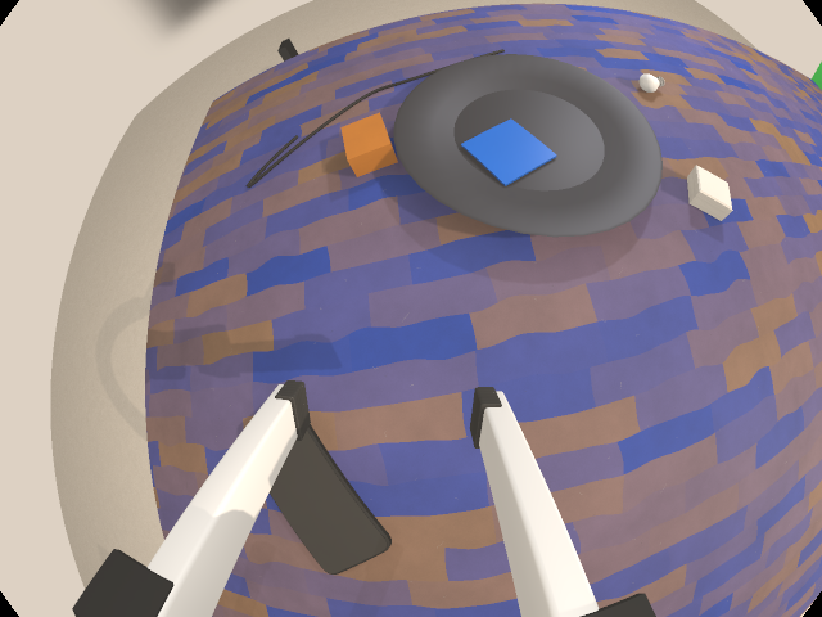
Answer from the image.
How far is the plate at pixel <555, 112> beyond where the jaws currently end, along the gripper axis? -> 183 mm
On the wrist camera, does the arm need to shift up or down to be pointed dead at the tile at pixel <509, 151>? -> up
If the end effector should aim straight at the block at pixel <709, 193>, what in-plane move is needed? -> right by 279 mm, up by 131 mm
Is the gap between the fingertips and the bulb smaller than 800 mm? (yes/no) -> yes
